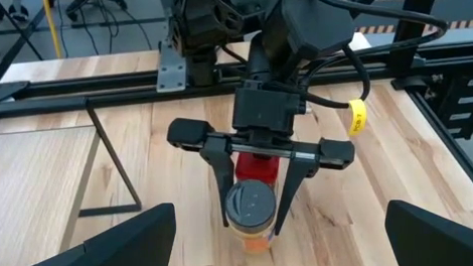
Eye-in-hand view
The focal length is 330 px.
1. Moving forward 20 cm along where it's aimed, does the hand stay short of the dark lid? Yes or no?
no
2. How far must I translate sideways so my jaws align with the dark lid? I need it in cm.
1.4 left
